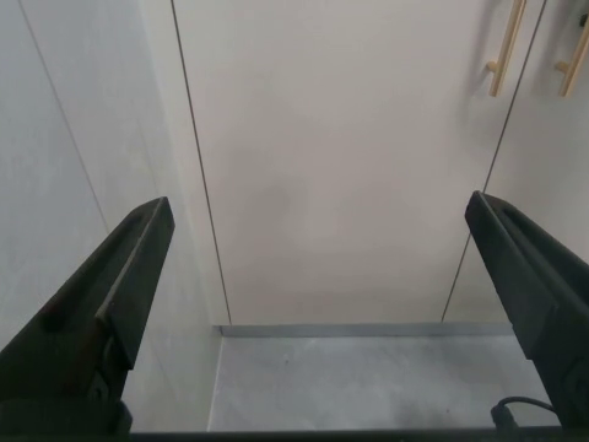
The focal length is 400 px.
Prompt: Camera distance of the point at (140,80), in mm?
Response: 377mm

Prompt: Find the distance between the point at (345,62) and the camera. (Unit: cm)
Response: 43.9cm

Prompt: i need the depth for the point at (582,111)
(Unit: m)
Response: 0.497m

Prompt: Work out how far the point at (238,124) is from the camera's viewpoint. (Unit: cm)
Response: 48.0cm

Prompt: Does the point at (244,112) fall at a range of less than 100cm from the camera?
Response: Yes

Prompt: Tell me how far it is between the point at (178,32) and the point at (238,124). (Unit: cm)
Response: 11.8cm

